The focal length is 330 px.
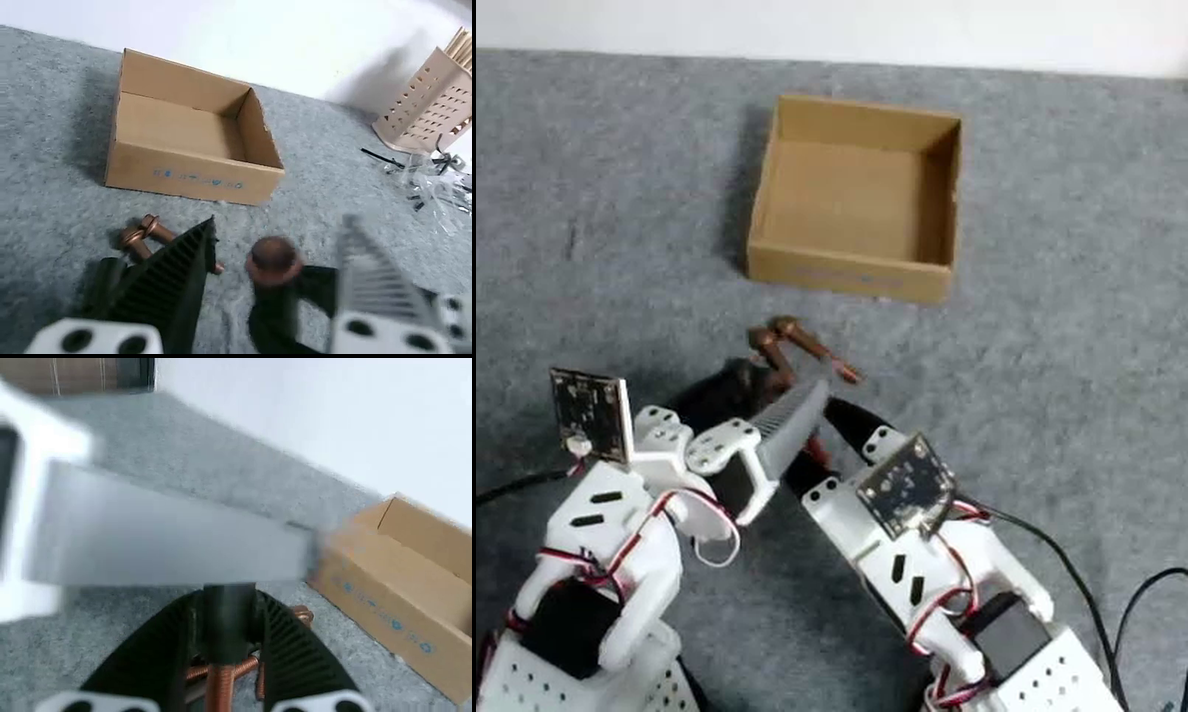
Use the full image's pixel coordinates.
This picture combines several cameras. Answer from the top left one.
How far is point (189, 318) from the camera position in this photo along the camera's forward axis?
0.315 ft

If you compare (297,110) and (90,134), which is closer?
(90,134)

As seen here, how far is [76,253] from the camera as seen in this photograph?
22.9cm

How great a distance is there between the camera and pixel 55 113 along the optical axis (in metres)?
0.31

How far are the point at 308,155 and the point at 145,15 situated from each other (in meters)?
0.27

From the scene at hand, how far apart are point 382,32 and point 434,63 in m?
0.09

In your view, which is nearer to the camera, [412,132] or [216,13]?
[216,13]

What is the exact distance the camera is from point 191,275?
0.10m

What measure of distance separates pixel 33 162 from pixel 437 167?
53.3 cm

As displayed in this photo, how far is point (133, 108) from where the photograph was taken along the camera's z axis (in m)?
0.36

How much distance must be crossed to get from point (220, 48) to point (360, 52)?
238 millimetres

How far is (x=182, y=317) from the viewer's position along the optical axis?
0.293 feet

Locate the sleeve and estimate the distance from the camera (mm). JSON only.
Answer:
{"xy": [273, 310], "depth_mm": 121}

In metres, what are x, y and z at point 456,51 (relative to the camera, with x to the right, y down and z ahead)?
(0.337, -0.194, 0.510)

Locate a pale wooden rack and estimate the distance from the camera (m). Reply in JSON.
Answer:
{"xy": [431, 103], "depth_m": 0.514}

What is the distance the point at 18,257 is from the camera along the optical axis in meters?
0.21

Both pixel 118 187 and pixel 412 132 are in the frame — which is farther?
pixel 412 132

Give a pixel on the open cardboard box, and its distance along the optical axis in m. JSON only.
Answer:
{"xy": [191, 172], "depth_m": 0.281}

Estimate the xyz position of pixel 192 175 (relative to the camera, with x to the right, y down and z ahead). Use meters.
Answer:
(-0.037, -0.001, 0.284)

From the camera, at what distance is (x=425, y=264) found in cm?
37.8
